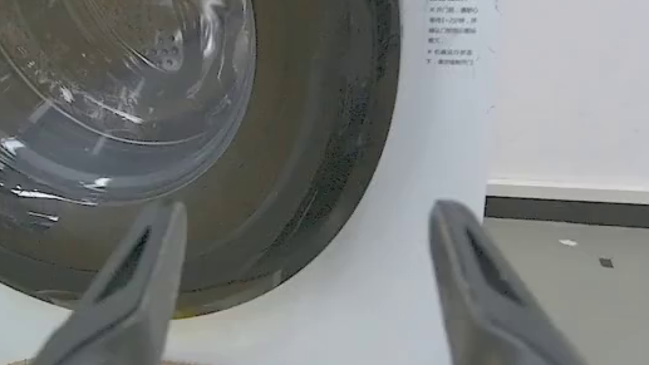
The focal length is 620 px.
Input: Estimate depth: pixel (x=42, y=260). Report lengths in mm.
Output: 531 millimetres
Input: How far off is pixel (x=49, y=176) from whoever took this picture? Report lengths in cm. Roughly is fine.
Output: 54 centimetres
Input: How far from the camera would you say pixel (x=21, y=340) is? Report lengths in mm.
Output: 634 millimetres
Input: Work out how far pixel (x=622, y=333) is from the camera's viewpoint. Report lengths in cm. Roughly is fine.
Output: 82 centimetres
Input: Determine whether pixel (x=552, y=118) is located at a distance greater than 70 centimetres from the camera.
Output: Yes
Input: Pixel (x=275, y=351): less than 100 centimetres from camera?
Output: Yes
